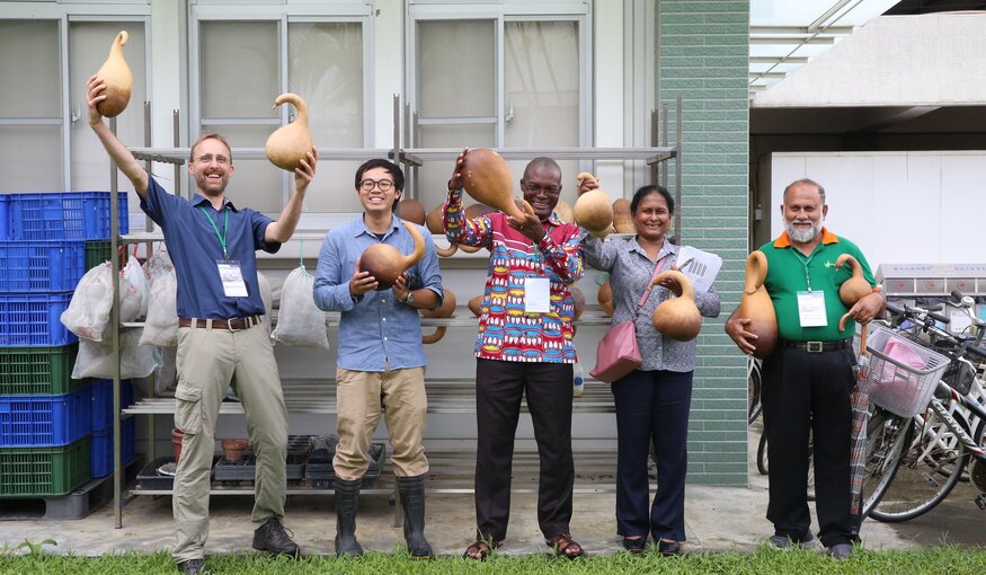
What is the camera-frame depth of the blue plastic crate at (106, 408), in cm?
481.6
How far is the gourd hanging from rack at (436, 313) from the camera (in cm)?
453.9
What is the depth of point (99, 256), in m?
4.770
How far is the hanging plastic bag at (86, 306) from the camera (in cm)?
437.9
